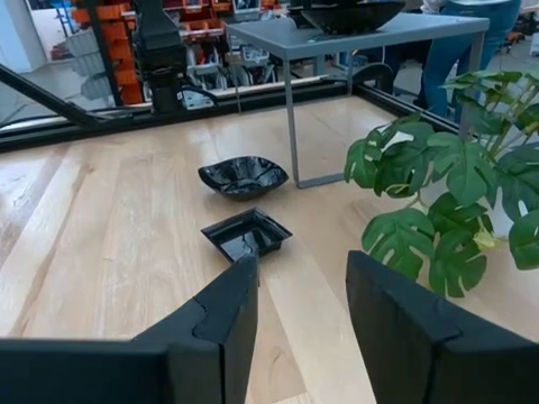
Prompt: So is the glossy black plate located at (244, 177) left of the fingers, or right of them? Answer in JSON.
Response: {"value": "left"}

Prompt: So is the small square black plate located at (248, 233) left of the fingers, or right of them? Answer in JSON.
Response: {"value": "left"}

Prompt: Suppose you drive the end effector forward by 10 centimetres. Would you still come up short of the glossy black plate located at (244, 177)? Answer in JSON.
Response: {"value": true}

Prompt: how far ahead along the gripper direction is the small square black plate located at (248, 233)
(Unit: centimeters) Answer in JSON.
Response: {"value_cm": 21.3}

